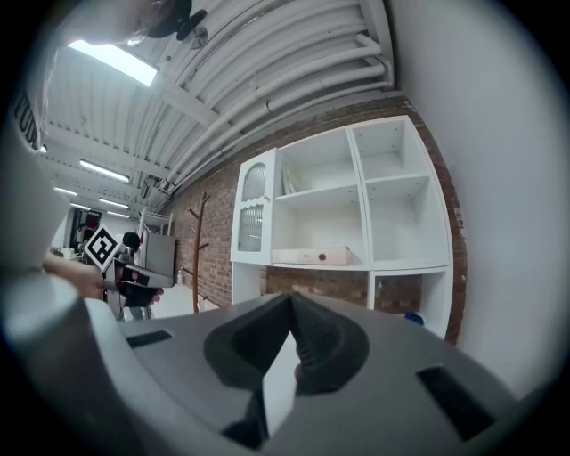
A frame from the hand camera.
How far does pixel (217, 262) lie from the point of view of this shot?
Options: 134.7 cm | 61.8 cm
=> 134.7 cm
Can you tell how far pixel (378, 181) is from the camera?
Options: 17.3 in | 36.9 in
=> 17.3 in
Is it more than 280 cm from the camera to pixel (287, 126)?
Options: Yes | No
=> No
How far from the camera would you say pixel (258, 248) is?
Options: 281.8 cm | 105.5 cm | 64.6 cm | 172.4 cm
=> 64.6 cm
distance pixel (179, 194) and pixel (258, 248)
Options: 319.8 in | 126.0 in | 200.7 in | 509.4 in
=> 126.0 in
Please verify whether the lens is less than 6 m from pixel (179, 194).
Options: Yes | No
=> Yes
